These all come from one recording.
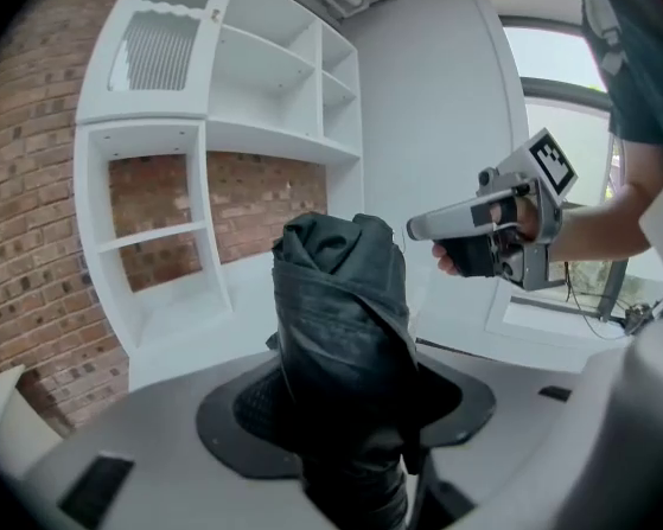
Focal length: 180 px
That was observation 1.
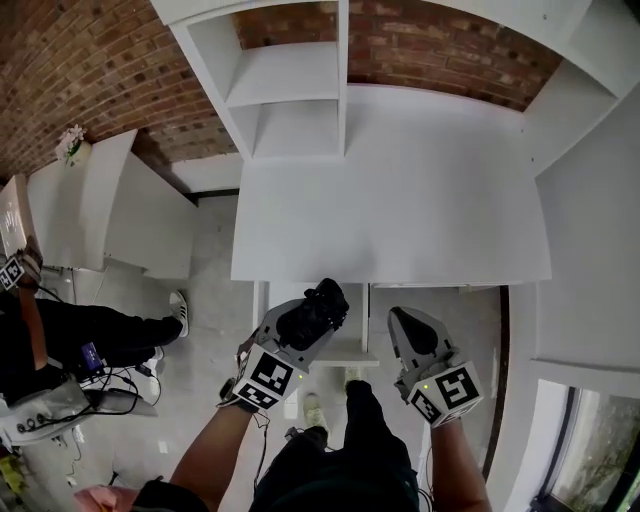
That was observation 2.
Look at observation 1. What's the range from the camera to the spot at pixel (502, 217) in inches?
4.7 inches
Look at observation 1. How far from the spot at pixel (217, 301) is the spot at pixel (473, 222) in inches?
25.5 inches
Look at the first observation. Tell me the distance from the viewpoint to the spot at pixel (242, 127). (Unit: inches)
14.9 inches
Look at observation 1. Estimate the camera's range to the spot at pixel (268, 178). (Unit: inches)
30.4 inches
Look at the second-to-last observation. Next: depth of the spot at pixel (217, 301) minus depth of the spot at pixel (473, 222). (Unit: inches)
15.5 inches
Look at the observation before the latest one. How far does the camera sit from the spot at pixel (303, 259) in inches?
3.4 inches
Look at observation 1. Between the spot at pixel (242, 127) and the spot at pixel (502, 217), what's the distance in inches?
22.6 inches
